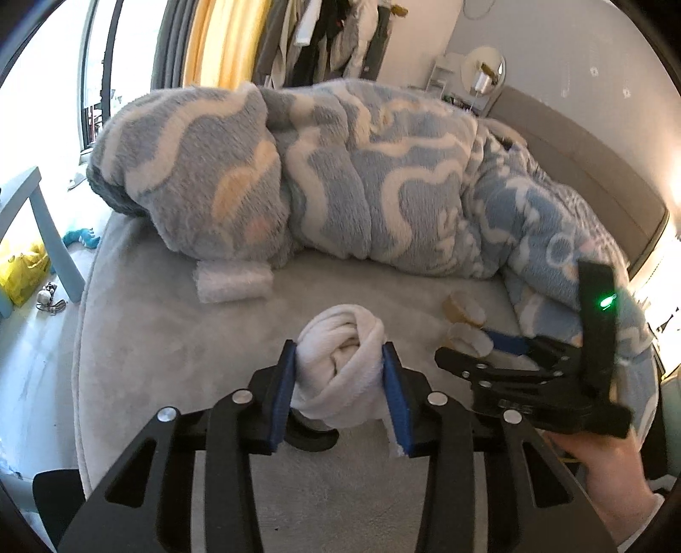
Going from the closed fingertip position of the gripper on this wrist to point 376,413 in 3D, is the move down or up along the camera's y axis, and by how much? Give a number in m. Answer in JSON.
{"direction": "down", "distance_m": 0.028}

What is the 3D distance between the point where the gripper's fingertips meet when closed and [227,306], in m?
0.107

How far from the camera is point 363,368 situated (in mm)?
106

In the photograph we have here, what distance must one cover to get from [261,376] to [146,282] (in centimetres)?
16.6

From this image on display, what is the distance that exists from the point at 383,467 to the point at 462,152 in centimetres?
34.8

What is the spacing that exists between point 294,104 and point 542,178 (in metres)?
1.618

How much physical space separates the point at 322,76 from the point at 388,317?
180.8 cm

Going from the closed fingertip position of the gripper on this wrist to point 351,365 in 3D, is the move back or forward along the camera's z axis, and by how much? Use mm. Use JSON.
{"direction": "back", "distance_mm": 24}

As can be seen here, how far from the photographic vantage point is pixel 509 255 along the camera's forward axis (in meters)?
0.312

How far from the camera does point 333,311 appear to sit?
12.2 centimetres

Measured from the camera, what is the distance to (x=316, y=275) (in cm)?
25.2

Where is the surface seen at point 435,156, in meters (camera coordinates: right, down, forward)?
(0.110, -0.143, 0.257)

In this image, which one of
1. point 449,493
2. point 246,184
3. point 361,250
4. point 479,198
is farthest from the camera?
point 479,198

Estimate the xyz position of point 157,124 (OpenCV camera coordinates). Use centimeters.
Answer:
(-11.6, -10.1, 11.5)

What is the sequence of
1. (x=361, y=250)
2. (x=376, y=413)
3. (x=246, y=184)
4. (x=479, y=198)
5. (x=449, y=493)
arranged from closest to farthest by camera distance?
(x=449, y=493), (x=376, y=413), (x=246, y=184), (x=361, y=250), (x=479, y=198)

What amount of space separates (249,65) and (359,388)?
1.810 meters

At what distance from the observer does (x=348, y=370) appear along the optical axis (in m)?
0.106

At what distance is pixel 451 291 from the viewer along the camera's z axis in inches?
11.79

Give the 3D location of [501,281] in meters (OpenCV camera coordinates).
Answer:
(0.256, -0.001, 0.353)

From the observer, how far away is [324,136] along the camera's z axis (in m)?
0.206

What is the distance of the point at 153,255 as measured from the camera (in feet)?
0.661

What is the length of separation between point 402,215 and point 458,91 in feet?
7.645

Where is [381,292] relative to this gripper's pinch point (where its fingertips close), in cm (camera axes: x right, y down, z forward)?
(4.4, -2.4, 13.0)

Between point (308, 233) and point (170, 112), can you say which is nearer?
point (170, 112)

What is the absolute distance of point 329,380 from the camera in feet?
0.355

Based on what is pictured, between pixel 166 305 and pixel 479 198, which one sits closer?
pixel 166 305
